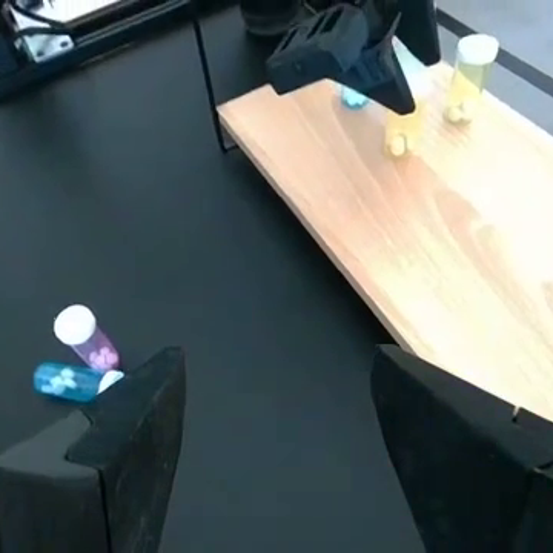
Closer to the gripper's fingertips: the blue bottle at (71, 383) or the pink bottle at (79, 332)?
the pink bottle
Should the gripper translate right or left in the image frame to increase separation from the yellow bottle at (478, 48)?
left
Would a 13 centimeters forward shift leave the gripper's fingertips short of the yellow bottle at (478, 48)?
yes
